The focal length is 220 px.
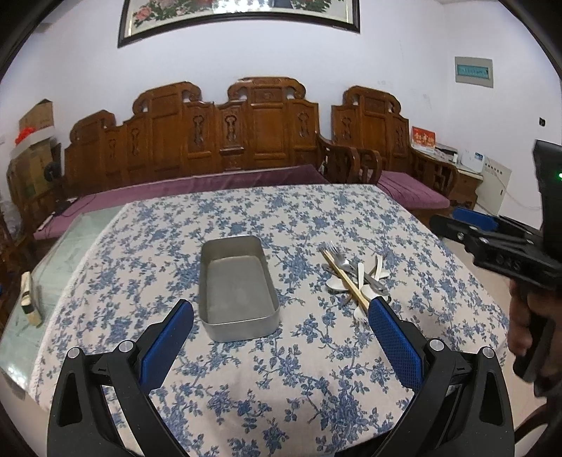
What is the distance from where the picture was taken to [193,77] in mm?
1069

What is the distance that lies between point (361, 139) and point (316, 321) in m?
1.48

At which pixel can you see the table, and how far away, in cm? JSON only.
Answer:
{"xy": [246, 387], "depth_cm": 24.4}

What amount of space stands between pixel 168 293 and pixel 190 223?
0.26m

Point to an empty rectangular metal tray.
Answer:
(239, 318)

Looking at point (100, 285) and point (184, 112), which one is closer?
point (100, 285)

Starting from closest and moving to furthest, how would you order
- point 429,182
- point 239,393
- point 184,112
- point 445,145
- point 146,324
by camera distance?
point 239,393
point 146,324
point 184,112
point 429,182
point 445,145

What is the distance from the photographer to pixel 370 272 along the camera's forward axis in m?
0.43

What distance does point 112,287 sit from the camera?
1.213 ft

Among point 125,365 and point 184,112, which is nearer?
point 125,365

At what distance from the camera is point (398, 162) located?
147.6 cm

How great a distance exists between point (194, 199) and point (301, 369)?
2.172ft

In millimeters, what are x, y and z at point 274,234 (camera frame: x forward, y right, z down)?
(549, -15, -11)

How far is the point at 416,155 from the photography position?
53.59 inches

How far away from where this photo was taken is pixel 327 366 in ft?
0.89

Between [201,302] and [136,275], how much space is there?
22.4 centimetres

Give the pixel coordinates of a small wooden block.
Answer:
(30, 299)

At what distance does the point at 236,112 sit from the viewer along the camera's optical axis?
122.8 centimetres

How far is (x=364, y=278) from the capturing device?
0.40 metres

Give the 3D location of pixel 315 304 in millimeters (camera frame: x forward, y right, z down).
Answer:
(370, 62, 117)
